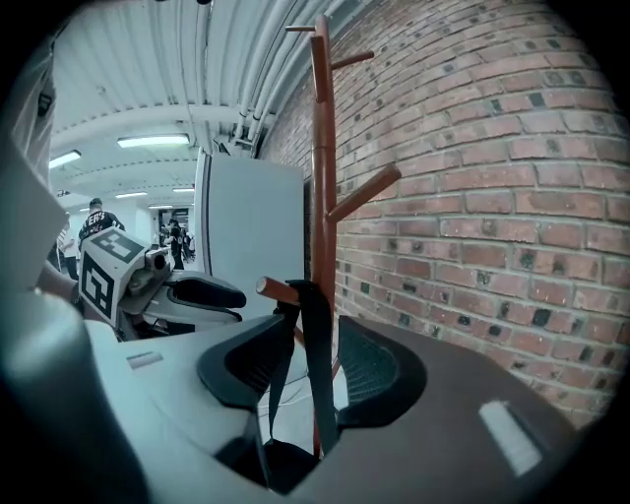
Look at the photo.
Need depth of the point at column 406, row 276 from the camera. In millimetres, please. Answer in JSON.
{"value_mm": 405}
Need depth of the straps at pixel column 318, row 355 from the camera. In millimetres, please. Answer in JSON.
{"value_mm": 138}
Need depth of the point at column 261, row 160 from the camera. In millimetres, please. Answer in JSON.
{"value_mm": 651}
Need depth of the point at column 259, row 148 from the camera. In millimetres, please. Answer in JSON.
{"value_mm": 2259}
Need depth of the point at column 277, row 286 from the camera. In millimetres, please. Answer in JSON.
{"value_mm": 127}
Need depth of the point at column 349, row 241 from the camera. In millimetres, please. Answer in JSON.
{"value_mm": 611}
